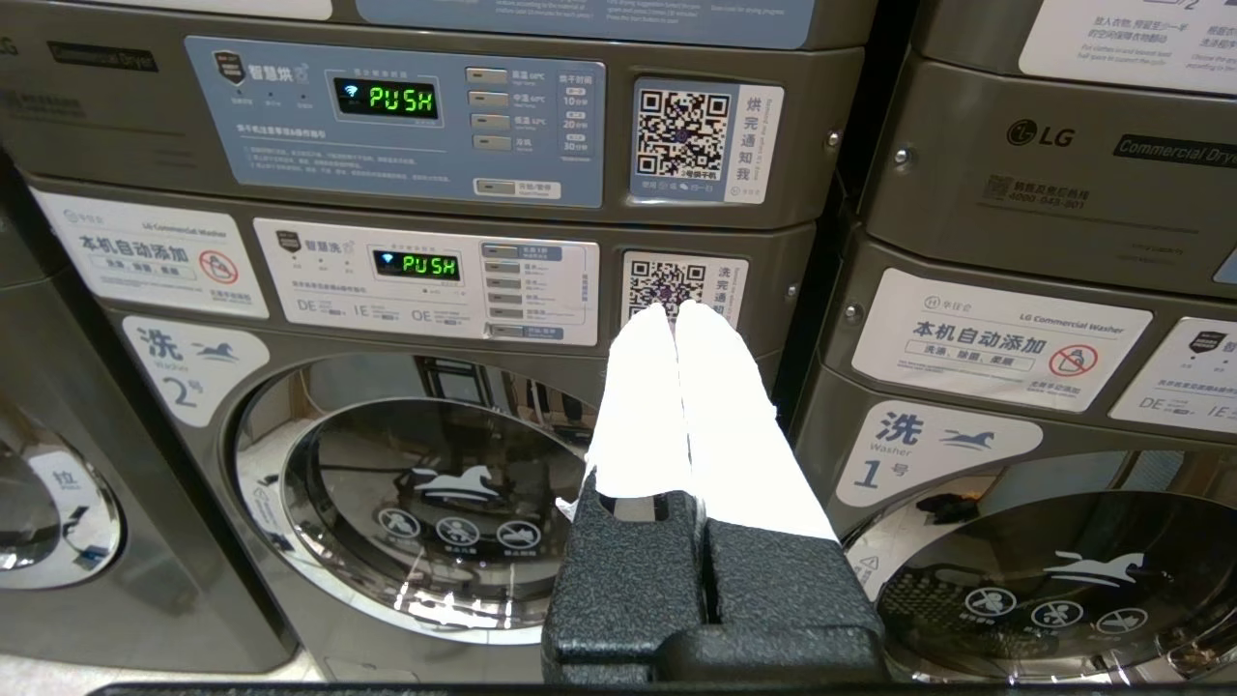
Query: Checking: how far is the QR sticker near (684, 117) from my camera right now (cm)?
Result: 43.2
Query: Give me the width of the QR sticker near (684, 117), please. Measure in cm.
Result: 6.2
